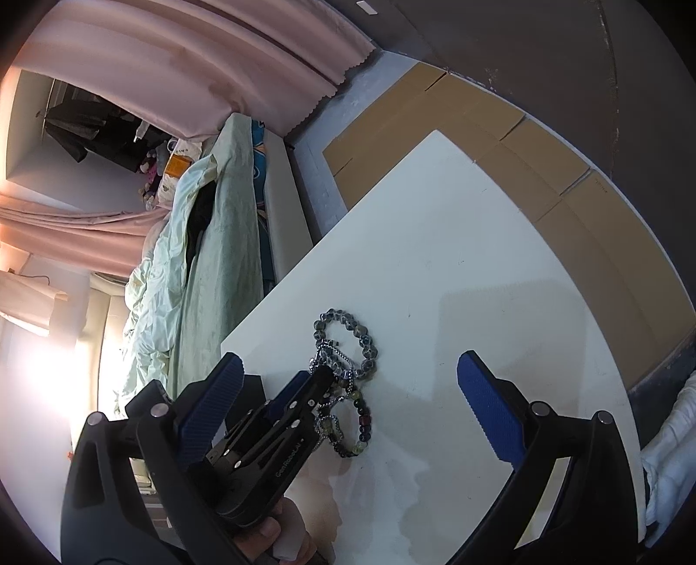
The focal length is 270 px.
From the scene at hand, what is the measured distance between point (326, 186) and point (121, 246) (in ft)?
6.168

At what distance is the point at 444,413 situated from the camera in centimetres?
15.1

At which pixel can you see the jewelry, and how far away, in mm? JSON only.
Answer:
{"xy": [348, 360], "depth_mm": 220}

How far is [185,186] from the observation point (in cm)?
72.0

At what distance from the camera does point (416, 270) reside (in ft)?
0.639

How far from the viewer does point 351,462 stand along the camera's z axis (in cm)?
18.8

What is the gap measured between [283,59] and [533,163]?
1262 millimetres

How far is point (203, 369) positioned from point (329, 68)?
1.541m

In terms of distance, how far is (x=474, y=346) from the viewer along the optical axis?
151 millimetres

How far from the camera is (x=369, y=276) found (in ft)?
0.745

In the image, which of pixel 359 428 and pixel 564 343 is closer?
pixel 564 343

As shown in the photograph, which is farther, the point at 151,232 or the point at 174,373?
the point at 151,232

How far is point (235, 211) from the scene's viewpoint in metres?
0.703

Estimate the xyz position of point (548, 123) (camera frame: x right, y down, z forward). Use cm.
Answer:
(54.5, -42.6, 48.0)

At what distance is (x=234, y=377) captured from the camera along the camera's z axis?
0.100 metres

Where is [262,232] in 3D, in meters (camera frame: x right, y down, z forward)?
(-0.267, -0.143, 0.788)

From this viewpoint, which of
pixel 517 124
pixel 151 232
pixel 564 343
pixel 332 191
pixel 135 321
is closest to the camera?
pixel 564 343

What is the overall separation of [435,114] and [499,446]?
101.0 centimetres
